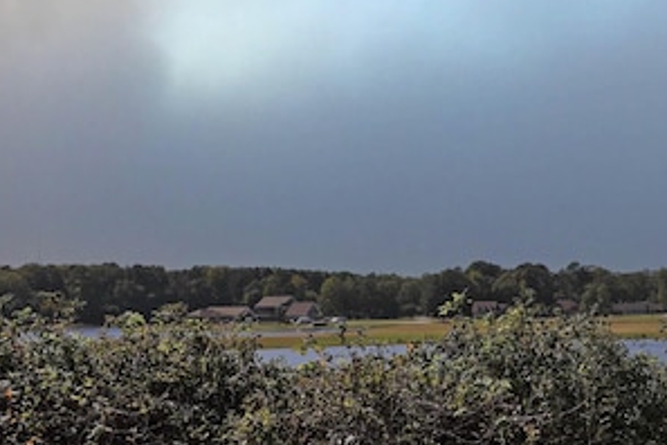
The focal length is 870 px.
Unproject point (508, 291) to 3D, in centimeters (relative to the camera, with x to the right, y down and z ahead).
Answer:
(115, 45, 560)

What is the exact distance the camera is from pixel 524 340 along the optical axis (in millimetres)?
4793

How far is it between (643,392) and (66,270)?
9720 mm

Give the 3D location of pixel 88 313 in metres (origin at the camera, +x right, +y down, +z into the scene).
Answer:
(-1.65, 0.64, 6.32)

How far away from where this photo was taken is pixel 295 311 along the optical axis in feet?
27.9

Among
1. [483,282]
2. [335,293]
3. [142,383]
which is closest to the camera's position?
[142,383]

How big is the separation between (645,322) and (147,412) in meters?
2.98

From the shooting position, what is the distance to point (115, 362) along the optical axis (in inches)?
217

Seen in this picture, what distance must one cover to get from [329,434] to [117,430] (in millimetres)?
1213

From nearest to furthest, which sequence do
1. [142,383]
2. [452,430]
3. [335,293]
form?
[452,430] → [142,383] → [335,293]

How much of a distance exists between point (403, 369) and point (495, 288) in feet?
4.35

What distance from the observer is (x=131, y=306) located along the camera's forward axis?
20.8 feet

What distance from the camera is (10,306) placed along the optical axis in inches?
246

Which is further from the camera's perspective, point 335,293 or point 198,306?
point 335,293

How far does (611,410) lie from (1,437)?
336cm

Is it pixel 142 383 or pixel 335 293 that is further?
pixel 335 293

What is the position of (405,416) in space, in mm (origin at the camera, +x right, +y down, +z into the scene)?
(371, 1009, 4450)

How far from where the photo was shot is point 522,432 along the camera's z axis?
421cm

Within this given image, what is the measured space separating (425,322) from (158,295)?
13.1 feet

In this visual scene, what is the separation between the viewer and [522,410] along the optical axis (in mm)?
4329

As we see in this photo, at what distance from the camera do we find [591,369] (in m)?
4.38

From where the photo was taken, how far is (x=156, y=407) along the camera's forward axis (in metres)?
5.02

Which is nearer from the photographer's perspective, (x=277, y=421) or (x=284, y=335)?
(x=277, y=421)
